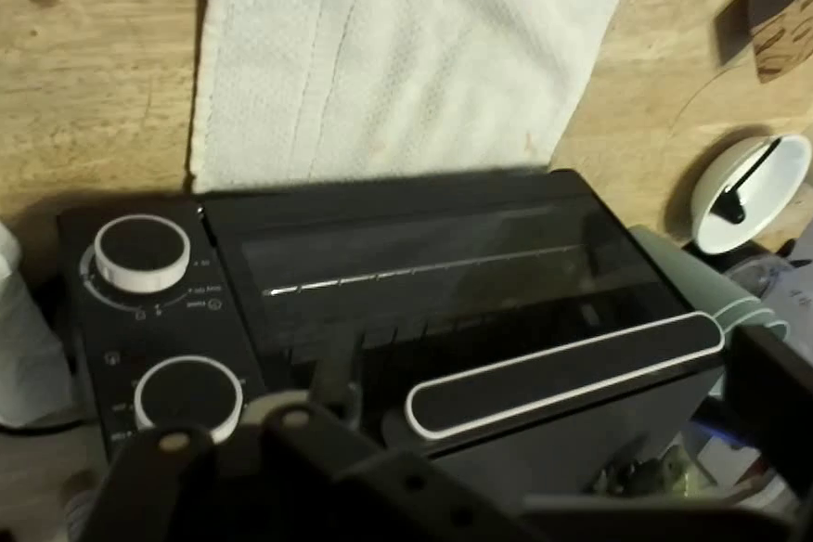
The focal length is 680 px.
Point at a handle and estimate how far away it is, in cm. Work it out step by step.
Pixel: (567, 375)
Edge pixels: (556, 347), (570, 399)
Span in the image = sqrt((570 - 556)^2 + (399 - 347)^2) = 54 px
Real span: about 2.9 cm
Depth = focal length * real span / span in the image = 680 * 2.9 / 54 = 36.5 cm
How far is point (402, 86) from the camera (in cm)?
41.7
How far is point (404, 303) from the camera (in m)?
0.393
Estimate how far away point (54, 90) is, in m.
0.326
